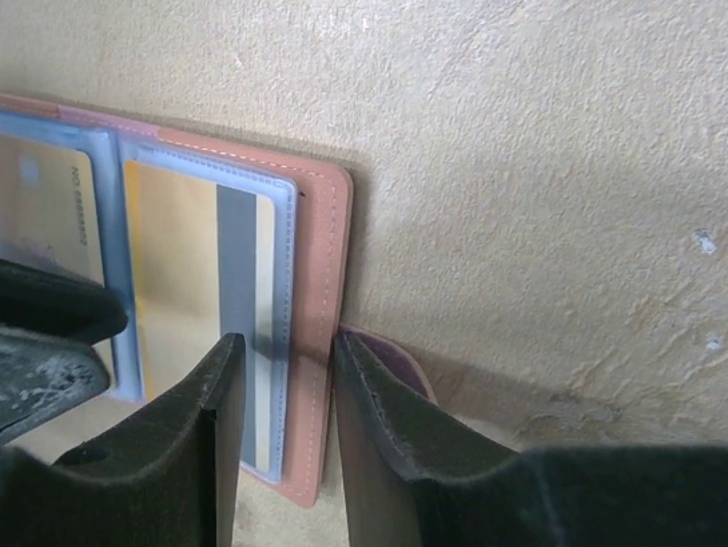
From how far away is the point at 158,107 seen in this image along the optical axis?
153 millimetres

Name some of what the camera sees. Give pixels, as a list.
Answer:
- small dark purple scrap (404, 365)

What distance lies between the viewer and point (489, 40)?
113 millimetres

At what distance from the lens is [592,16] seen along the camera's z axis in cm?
10.5

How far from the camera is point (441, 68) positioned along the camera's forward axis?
0.118 m

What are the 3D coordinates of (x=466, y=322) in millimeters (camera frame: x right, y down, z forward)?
(23, 11, 135)

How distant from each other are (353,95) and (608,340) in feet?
0.241

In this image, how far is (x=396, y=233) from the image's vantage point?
0.135 metres

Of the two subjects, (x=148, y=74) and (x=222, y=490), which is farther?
(x=148, y=74)

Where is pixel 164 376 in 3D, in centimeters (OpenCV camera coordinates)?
(-6.4, 3.3, 18.1)

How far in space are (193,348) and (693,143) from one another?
0.133 metres

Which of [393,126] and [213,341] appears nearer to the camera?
[393,126]

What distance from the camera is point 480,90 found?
117mm

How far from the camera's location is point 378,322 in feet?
0.479

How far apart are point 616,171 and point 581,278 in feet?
0.072

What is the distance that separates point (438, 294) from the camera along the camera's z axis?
136mm

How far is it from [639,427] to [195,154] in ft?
0.392
